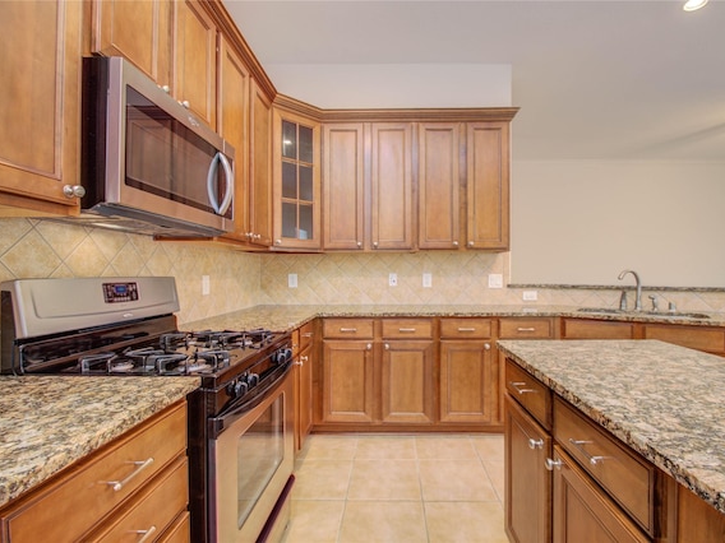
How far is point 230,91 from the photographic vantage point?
73.4 inches

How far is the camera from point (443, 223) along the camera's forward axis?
2657 mm

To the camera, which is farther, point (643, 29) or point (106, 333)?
point (643, 29)

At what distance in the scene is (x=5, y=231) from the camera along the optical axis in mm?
1130

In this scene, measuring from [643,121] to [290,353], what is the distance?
4.46 m

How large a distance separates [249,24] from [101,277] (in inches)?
82.1

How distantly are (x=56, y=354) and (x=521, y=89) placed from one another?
3704 mm

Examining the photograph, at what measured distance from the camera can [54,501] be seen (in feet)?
2.01

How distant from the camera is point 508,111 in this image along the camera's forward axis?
8.46ft

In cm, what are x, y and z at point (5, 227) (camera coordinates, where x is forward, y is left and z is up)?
(113, 111, 14)

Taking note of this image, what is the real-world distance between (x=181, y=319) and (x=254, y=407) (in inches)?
39.8

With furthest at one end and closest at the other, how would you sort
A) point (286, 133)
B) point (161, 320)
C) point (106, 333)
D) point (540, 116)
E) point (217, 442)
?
point (540, 116) > point (286, 133) > point (161, 320) > point (106, 333) > point (217, 442)

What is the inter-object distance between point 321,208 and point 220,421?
191 centimetres

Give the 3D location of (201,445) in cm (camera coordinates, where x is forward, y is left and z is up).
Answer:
(102, 46, -50)

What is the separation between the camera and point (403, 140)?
2.67m

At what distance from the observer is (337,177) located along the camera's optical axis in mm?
2708

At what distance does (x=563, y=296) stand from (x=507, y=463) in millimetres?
1966

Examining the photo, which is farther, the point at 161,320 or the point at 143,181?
the point at 161,320

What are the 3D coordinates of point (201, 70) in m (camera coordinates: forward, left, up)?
(1.58, 0.72, 0.90)

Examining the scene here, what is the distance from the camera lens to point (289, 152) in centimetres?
260

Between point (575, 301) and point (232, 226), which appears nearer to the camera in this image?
point (232, 226)

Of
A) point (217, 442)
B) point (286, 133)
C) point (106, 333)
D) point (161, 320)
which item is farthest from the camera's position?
point (286, 133)

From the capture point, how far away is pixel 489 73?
2.85 metres
